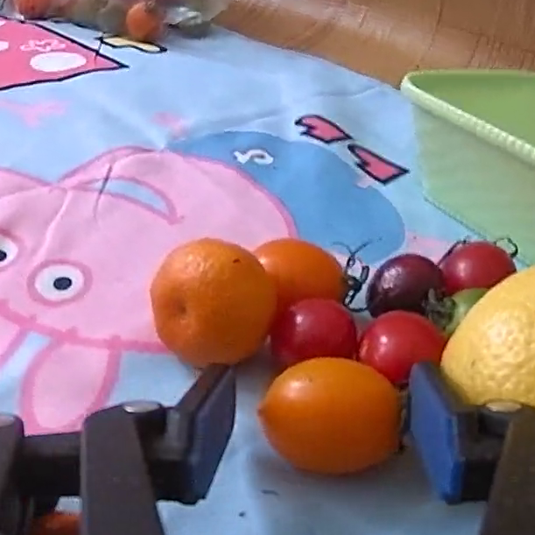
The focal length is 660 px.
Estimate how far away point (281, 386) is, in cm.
16.0
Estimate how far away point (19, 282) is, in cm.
20.9
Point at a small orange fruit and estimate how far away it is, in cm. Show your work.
Location: (212, 292)
Opposite edges: (151, 305), (276, 297)
Size in pixels = √((276 - 151)² + (305 - 297)²) = 125 px
Physical size ≈ 3.6 cm
Distance from the camera = focal length · physical size / size in pixels = 660 · 3.6 / 125 = 19.0 cm
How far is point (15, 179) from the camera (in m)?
0.27
